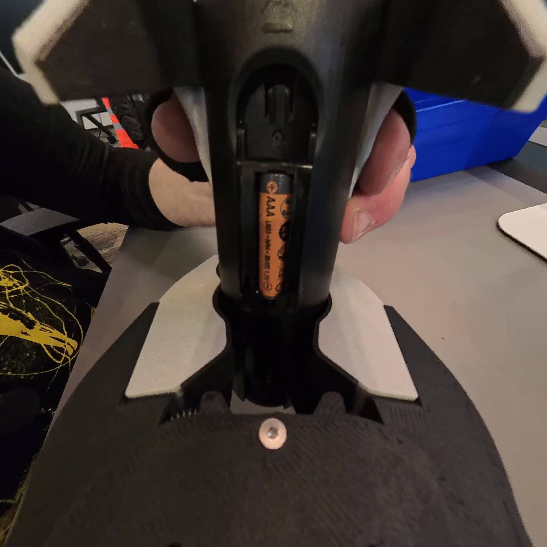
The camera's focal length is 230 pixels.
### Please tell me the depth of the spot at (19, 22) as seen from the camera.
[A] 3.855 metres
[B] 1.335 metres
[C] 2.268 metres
[C] 2.268 metres

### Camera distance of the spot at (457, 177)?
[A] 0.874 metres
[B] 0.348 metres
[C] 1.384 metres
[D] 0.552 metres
[B] 0.348 metres

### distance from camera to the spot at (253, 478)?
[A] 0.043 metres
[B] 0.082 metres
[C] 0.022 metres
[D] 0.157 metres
[A] 0.043 metres

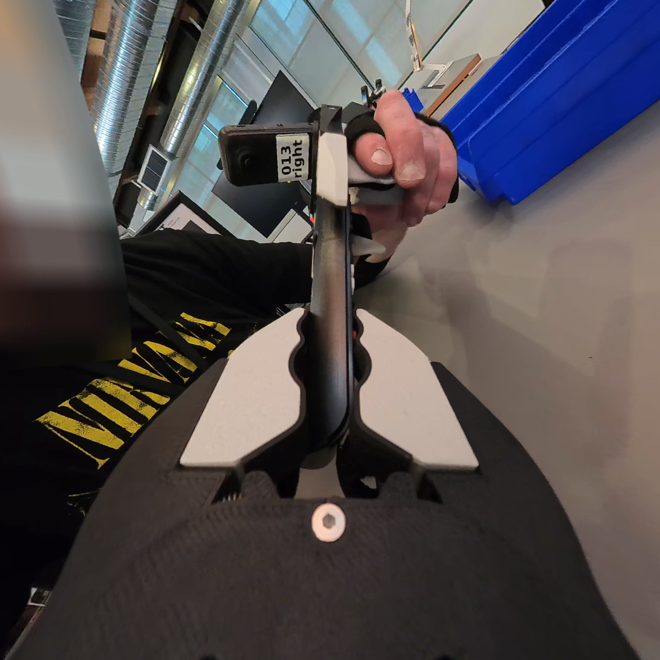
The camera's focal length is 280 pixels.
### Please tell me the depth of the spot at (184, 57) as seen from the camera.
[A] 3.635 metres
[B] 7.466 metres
[A] 3.635 metres

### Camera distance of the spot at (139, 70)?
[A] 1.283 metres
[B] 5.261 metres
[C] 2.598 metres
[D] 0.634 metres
[C] 2.598 metres

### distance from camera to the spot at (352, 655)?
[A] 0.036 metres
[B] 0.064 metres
[A] 0.036 metres

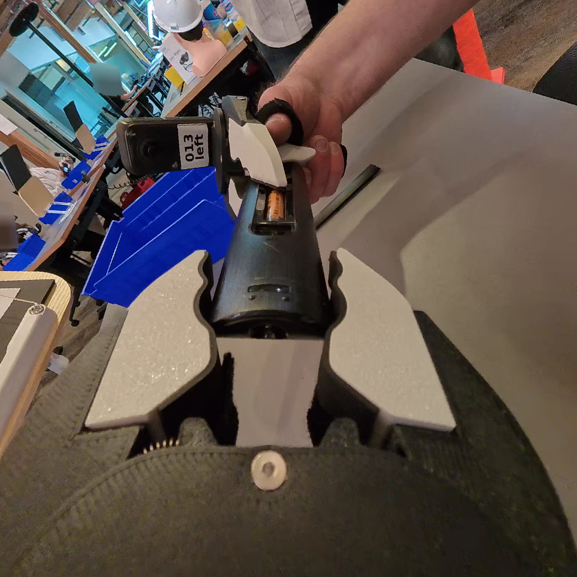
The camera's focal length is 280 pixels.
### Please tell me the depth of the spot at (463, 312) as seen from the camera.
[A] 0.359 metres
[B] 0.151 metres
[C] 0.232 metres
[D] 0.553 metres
[C] 0.232 metres

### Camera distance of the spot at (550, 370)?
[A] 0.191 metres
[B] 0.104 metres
[A] 0.191 metres

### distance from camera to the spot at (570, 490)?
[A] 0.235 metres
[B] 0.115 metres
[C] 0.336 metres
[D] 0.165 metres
[D] 0.165 metres

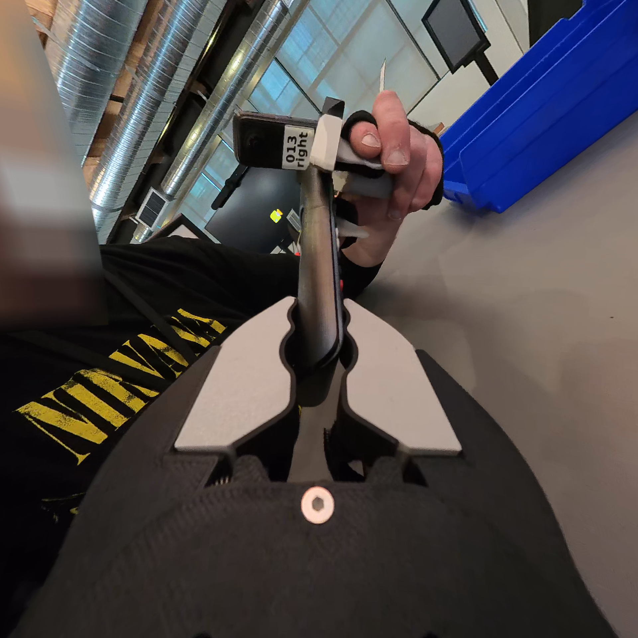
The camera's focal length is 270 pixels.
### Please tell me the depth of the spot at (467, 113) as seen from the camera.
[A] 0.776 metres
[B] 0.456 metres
[B] 0.456 metres

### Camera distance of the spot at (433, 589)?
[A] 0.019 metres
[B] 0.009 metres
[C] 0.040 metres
[C] 0.040 metres

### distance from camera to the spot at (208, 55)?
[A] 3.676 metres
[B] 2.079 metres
[A] 3.676 metres

